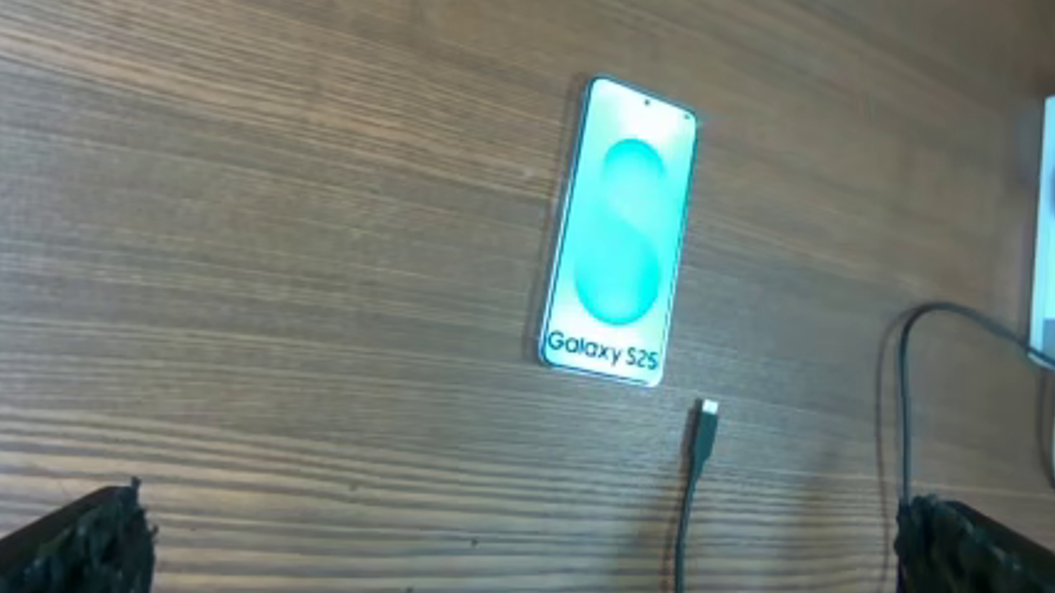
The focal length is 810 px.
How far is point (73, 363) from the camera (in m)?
0.291
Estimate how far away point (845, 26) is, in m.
0.504
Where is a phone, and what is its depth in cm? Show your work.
Location: (624, 212)
Endpoints: (599, 372), (645, 93)
Apparent size = sqrt((645 - 599)**2 + (372 - 93)**2) = 283 px
Actual size ~ 14.3 cm
Depth = focal length * actual size / apparent size = 810 * 14.3 / 283 = 40.9 cm
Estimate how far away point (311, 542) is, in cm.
32.8
